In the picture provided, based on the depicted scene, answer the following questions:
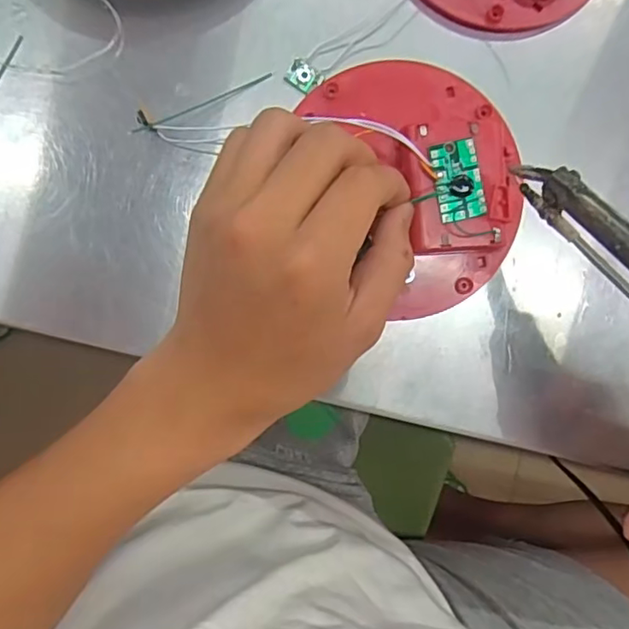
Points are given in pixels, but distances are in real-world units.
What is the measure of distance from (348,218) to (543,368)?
0.22 m

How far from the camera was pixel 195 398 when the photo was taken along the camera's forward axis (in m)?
0.24

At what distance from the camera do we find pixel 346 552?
368 mm

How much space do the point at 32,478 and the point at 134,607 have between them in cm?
13.3

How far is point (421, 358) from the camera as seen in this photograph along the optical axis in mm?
296

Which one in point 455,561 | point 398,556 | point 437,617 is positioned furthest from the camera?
point 455,561

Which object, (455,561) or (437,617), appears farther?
(455,561)

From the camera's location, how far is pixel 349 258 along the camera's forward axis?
0.710 feet

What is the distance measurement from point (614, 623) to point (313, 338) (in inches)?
16.62

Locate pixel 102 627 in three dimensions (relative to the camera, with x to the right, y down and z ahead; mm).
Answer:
(-120, 177, 326)

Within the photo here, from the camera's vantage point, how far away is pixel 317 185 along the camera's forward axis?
0.22 m

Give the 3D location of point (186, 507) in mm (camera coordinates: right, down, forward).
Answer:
(-81, 122, 367)

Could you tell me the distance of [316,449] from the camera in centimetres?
44.3

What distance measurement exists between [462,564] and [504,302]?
0.869 feet

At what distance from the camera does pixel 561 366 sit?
35.9 cm

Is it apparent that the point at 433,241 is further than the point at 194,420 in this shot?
Yes

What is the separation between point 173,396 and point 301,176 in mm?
105

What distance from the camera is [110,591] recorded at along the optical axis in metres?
0.34

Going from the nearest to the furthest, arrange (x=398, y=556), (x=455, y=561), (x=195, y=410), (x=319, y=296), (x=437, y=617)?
(x=319, y=296) < (x=195, y=410) < (x=437, y=617) < (x=398, y=556) < (x=455, y=561)

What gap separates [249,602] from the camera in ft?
1.03

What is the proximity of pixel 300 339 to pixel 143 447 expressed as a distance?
0.08 meters

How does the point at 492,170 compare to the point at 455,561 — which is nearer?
the point at 492,170

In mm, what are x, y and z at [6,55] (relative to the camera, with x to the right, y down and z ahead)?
(-149, -125, 279)
